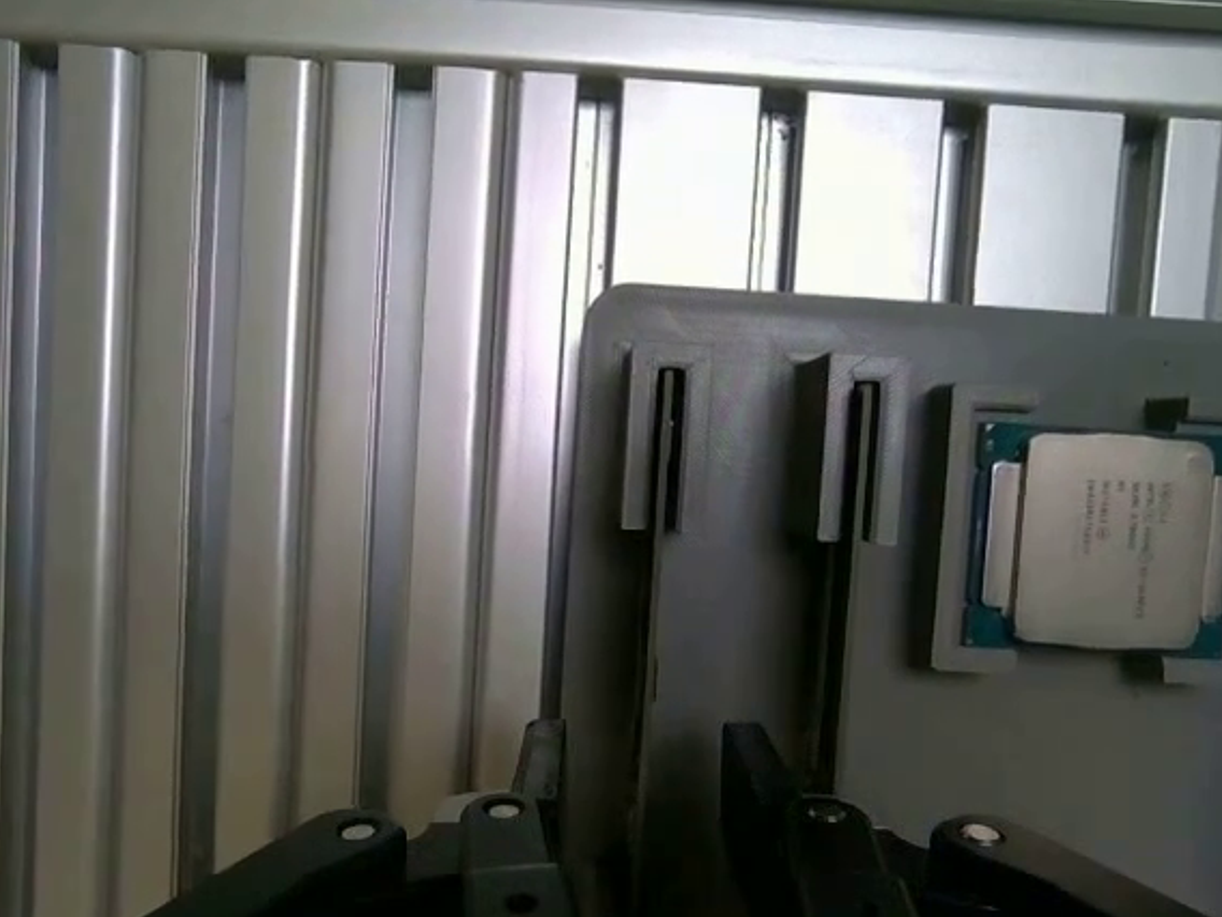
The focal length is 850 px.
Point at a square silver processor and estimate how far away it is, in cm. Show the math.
Location: (1117, 554)
Edge pixels: (1109, 649), (1118, 436)
Size in pixels = sqrt((1118 - 1109)**2 + (649 - 436)**2) = 213 px
Physical size ~ 4.2 cm
Distance = focal length * physical size / size in pixels = 850 * 4.2 / 213 = 16.8 cm
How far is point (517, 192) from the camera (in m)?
0.183
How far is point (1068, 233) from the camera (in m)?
0.184
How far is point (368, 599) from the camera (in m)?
0.188
